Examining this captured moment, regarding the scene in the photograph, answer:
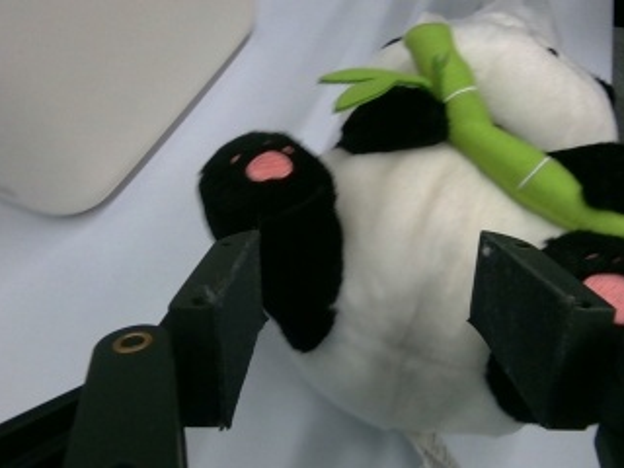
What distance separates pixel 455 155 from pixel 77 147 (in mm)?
202

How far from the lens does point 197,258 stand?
0.258 meters

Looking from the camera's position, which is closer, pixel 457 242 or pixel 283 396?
pixel 457 242

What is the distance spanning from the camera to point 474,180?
5.79 inches

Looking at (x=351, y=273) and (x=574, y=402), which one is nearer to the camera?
(x=574, y=402)

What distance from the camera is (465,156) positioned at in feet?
0.501

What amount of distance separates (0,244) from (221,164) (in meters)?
0.211

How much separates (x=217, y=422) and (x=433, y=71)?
0.141 meters

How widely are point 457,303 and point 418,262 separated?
0.018 meters

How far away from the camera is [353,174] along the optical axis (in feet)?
0.525

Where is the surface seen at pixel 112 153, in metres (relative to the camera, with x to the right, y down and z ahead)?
(-0.122, -0.050, 0.264)

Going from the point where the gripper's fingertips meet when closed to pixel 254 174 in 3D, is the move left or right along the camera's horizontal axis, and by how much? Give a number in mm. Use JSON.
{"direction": "left", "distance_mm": 33}

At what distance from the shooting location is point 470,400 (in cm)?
13.9

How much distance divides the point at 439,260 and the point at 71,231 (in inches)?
9.31

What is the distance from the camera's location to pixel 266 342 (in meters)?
0.230

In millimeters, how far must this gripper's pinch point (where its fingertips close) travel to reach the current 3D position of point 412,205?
38

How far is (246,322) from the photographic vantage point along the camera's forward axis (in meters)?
0.088

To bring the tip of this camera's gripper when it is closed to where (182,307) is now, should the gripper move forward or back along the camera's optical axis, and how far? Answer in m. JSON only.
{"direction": "back", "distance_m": 0.043}

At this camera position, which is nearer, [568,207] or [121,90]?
[568,207]

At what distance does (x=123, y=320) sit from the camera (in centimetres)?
24.0

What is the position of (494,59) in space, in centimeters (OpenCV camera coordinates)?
(7.5, -7.2, 17.0)

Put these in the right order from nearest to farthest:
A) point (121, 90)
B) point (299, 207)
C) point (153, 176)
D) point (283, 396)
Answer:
point (299, 207) < point (283, 396) < point (121, 90) < point (153, 176)

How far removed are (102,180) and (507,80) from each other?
0.232 m

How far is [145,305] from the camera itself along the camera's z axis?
0.244 meters

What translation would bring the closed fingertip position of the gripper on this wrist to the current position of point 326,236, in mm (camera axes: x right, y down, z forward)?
(-10, -6, 26)

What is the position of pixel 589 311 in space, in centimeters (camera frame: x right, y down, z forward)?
(4.5, 1.2, 6.5)

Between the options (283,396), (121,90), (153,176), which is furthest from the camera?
(153,176)
